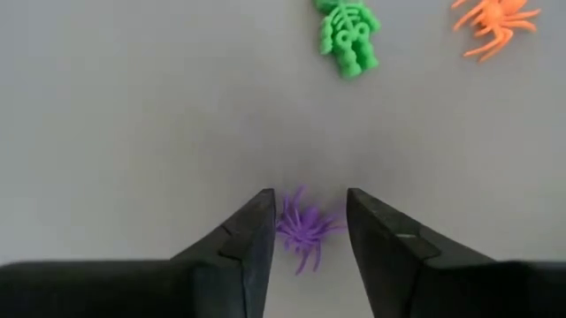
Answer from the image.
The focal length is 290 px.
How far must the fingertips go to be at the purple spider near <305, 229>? 11 mm in a straight line.
